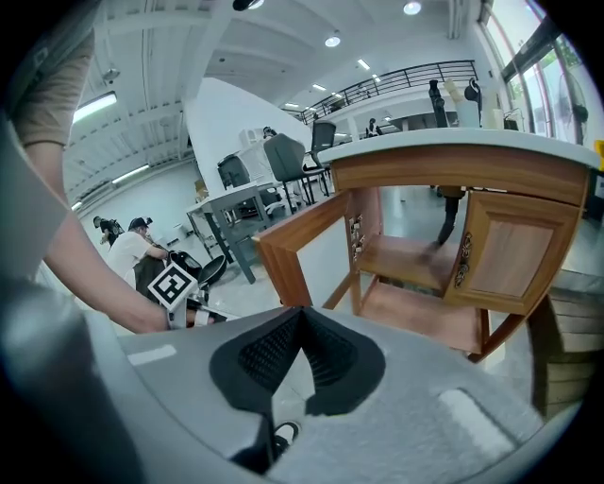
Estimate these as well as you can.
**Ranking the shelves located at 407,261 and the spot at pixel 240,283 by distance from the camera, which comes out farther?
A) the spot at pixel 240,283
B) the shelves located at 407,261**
A

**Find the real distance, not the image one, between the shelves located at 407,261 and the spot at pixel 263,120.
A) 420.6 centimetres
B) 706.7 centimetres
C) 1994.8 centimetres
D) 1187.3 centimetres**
A

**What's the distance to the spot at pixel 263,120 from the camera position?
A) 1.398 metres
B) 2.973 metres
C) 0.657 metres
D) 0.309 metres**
B

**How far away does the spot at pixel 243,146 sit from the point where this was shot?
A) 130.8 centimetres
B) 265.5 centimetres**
B

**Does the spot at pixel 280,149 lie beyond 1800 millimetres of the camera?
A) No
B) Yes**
A

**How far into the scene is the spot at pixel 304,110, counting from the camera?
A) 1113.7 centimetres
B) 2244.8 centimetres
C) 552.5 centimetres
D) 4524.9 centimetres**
C

